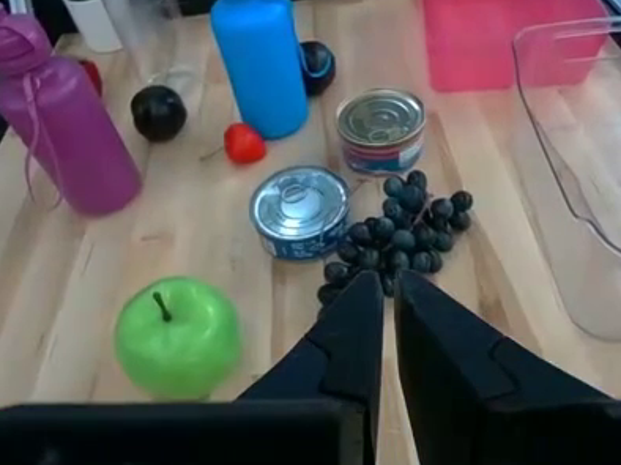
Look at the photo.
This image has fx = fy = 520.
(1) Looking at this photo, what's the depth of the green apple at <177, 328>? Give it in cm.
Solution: Somewhere near 32.4 centimetres.
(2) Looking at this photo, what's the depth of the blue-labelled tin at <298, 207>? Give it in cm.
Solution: Somewhere near 42.9 centimetres.
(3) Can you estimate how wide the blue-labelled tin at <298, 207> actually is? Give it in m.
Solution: Approximately 0.080 metres.
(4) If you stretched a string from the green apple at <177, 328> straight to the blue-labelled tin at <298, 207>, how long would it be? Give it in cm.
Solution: I get 14.7 centimetres.
